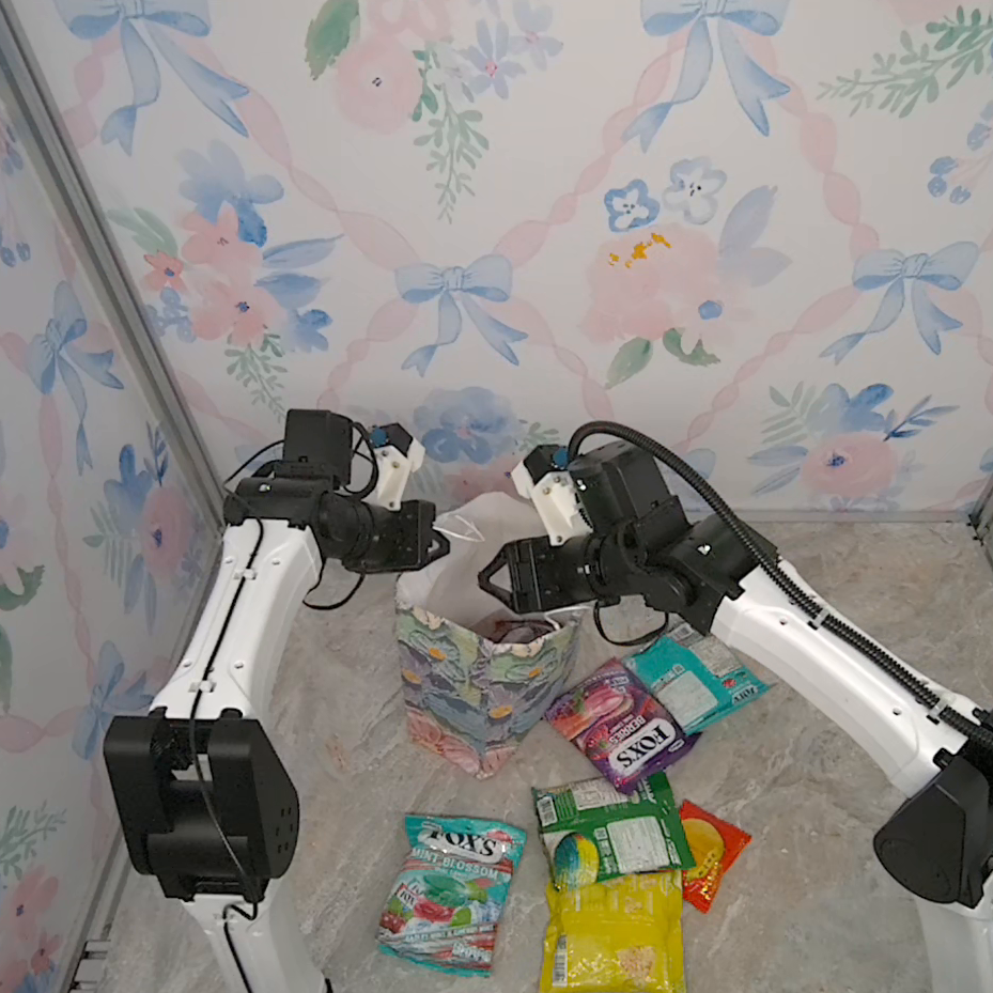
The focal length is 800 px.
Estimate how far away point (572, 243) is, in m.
0.949
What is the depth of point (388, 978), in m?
0.817
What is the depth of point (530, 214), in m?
0.923
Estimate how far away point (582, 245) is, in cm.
95.2
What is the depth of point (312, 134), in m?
0.849
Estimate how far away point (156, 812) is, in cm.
49.5
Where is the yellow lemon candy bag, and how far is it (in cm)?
(621, 935), 82.3 cm
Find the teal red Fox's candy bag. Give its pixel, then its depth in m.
(440, 913), 0.828 m
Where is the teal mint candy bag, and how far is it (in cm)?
(696, 684), 100.8 cm
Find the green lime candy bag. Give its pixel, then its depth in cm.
(596, 829), 88.1 cm
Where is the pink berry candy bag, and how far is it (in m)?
(608, 718), 0.979 m
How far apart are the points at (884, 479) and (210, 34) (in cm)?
101.8
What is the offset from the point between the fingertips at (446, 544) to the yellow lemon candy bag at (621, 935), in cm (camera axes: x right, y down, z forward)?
18.9, 40.7, -5.7
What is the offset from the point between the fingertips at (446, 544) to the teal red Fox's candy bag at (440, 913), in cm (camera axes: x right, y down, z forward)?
0.2, 38.6, -5.2
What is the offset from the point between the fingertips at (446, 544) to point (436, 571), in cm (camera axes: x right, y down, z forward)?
-0.8, 3.0, -1.4
